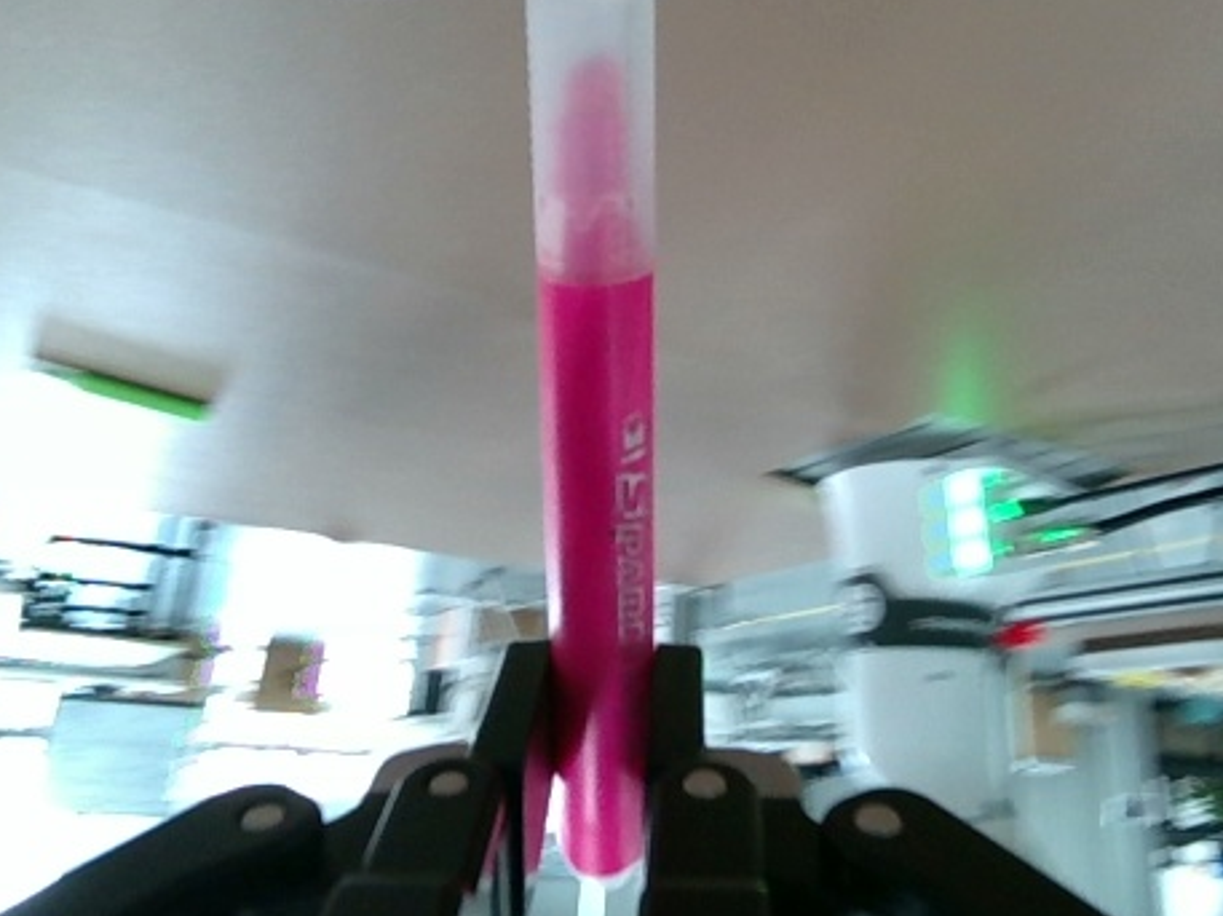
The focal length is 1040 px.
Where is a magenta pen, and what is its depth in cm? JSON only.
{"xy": [595, 488], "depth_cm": 13.3}
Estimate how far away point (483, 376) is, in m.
0.706
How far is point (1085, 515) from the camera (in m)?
0.799
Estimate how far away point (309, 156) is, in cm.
46.0
